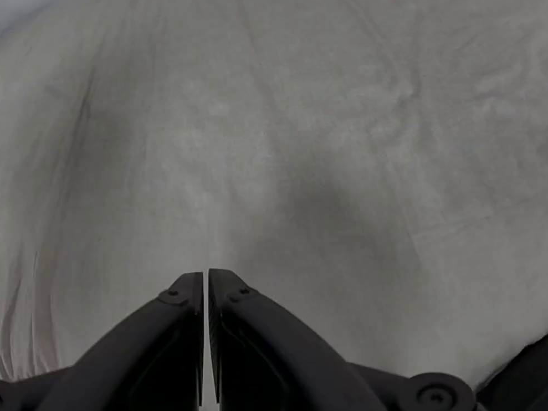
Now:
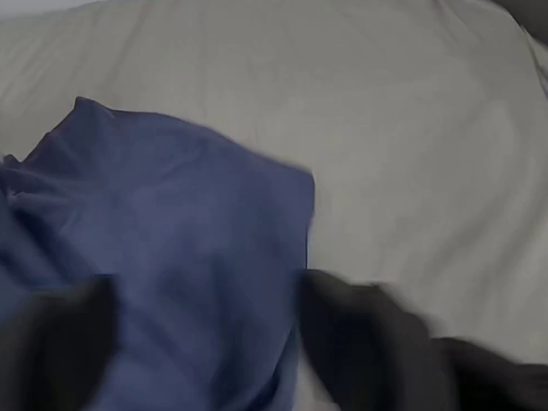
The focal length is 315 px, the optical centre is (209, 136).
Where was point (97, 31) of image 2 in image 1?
out of view
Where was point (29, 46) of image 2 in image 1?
out of view
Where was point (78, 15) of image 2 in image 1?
out of view
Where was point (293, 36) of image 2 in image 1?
out of view
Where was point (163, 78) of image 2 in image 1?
out of view
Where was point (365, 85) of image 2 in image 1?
out of view
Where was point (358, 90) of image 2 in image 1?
out of view
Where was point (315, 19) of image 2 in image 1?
out of view
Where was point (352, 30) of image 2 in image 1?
out of view
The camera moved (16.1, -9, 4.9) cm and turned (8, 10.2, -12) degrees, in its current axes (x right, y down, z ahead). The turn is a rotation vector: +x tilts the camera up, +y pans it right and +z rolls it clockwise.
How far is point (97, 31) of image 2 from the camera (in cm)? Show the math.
In image 1: out of view, so can't triangulate
Depth ≈ 71.0 cm
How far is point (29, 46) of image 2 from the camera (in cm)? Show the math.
In image 1: out of view, so can't triangulate
Depth ≈ 70.4 cm
